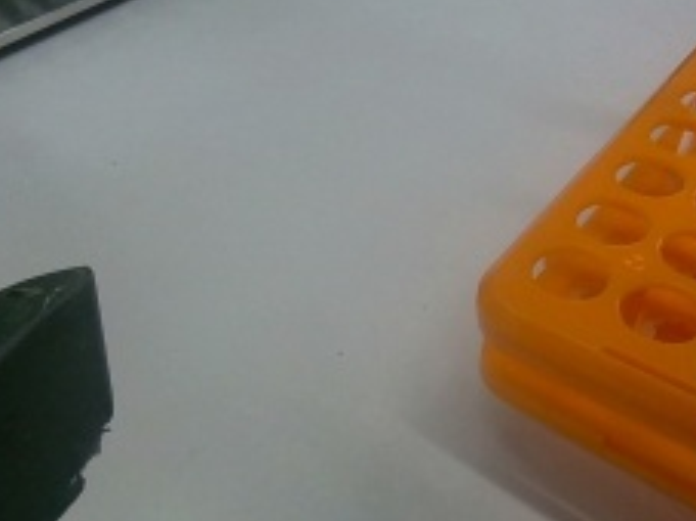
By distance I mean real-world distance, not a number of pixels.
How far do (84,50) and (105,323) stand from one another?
0.226 meters

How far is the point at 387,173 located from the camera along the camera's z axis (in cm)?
27.6

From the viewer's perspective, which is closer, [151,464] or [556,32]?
[151,464]

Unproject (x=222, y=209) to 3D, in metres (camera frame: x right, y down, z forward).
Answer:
(-0.050, -0.020, 0.271)

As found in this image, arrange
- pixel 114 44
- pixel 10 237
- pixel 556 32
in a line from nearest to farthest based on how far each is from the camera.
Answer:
pixel 10 237 → pixel 556 32 → pixel 114 44

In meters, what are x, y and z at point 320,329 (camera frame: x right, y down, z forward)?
(-0.009, 0.023, 0.219)

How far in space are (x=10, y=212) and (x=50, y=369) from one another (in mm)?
237

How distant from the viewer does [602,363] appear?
141 mm

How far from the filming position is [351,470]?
17.9cm

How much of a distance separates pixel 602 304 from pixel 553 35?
237 millimetres

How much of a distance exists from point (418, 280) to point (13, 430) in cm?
17.1

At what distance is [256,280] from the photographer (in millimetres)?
239

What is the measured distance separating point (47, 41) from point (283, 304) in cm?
27.9

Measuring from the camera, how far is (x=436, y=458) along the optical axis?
179 mm

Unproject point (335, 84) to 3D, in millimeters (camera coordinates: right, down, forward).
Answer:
(-6, -86, 334)

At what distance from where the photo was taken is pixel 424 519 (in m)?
0.167

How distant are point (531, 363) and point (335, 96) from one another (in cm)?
20.4

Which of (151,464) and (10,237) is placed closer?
(151,464)

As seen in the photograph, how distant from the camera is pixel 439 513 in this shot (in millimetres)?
168

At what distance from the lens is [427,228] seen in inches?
9.78

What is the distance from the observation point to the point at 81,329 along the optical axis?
8.4 centimetres

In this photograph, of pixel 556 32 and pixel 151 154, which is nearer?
pixel 151 154

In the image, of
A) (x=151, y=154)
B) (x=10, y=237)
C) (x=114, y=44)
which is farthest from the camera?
(x=114, y=44)
